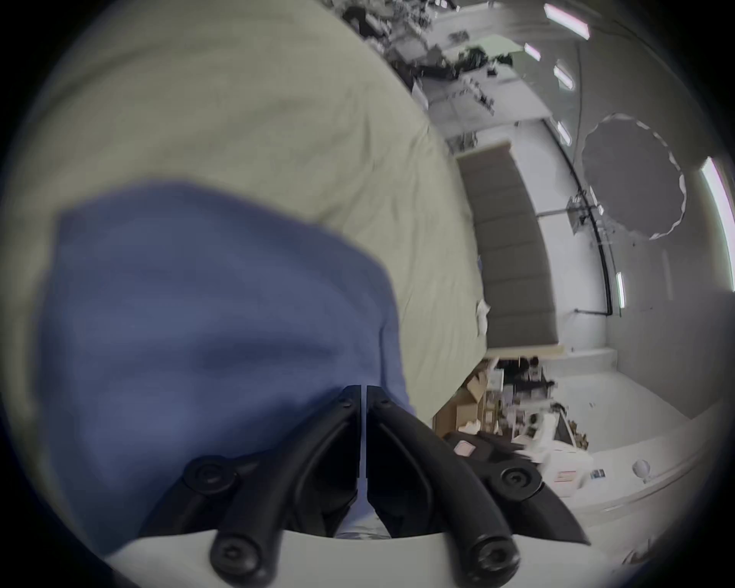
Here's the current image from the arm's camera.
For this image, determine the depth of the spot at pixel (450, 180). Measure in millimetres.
715
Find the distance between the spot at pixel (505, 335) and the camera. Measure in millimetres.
868
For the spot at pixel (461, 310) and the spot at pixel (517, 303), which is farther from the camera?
spot at pixel (517, 303)
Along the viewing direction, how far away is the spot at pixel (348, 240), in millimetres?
191
